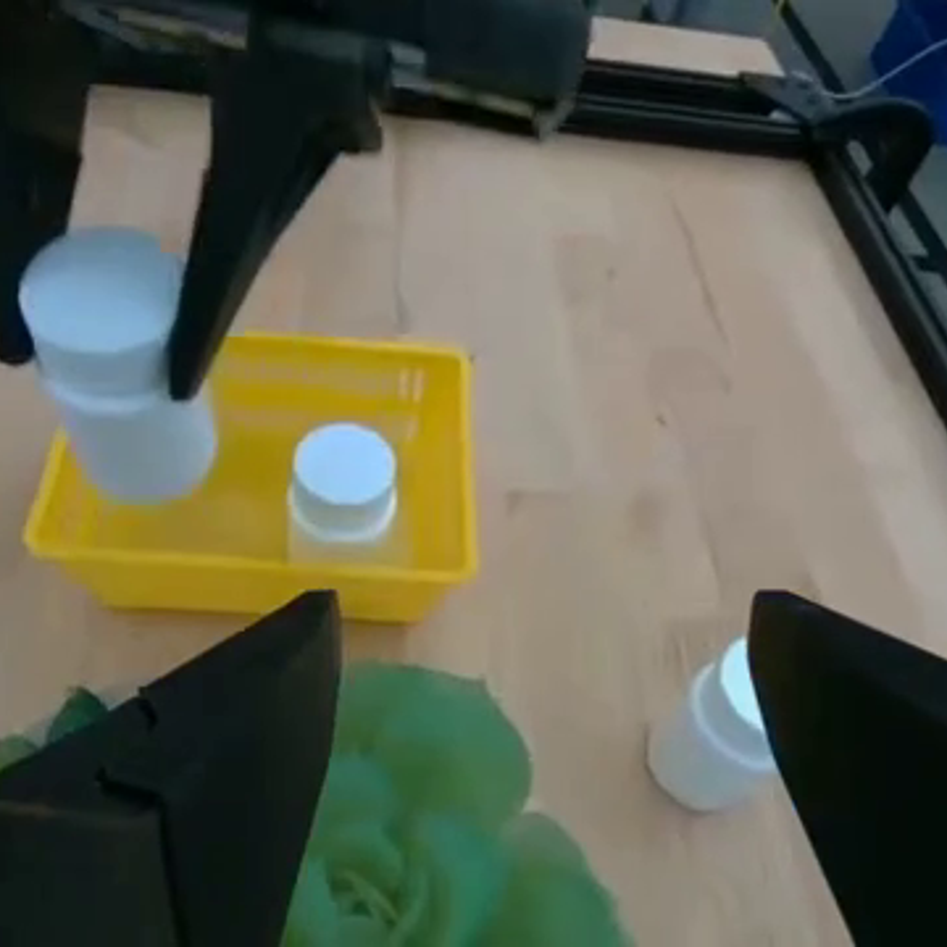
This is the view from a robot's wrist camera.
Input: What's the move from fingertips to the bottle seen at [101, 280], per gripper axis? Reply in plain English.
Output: 9.2 cm left, 3.0 cm up and 10.0 cm forward in the hand's frame.
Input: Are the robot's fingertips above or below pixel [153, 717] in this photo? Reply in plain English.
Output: In the photo, the robot's fingertips are above pixel [153, 717].
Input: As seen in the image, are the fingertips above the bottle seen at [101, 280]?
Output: No.
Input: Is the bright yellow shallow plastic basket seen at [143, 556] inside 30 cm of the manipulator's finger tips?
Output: yes
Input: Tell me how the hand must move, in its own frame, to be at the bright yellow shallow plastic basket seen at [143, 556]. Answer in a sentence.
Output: Measured from the fingertips in gripper coordinates, the bright yellow shallow plastic basket seen at [143, 556] lies 11.7 cm left, 6.9 cm down and 16.3 cm forward.
